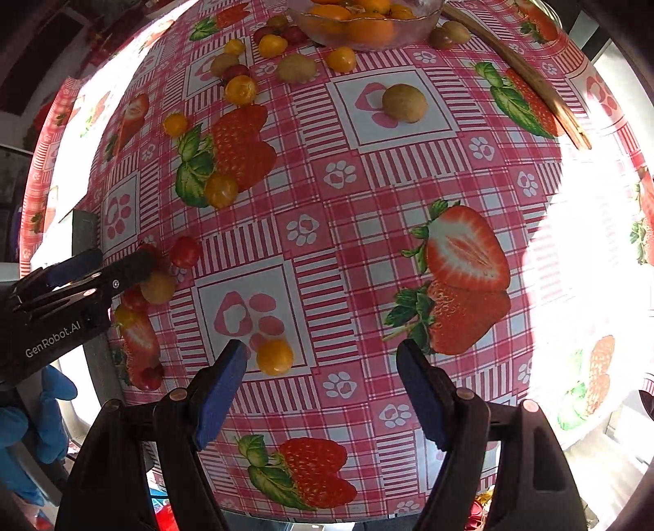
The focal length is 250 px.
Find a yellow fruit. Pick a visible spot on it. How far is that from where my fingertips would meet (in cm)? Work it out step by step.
Where the fingertips would meet: at (323, 348), depth ≈ 12.9 cm
Yellow fruit: at (274, 356), depth ≈ 13.3 cm
Ahead = object depth − fingertip depth = 13.3 − 12.9 = 0.4 cm
Right of the fingertips ≈ -2.7 cm
Down from the fingertips ≈ 0.7 cm
Straight-line distance = √(ahead² + right² + down²) = √(0.4² + (-2.7)² + 0.7²) = 2.8 cm
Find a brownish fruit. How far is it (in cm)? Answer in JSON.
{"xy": [404, 103], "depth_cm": 11.5}
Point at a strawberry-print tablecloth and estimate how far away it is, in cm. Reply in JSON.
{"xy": [368, 228], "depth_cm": 13.8}
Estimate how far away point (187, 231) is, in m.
0.16
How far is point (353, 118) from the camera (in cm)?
13.9
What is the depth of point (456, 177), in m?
0.13
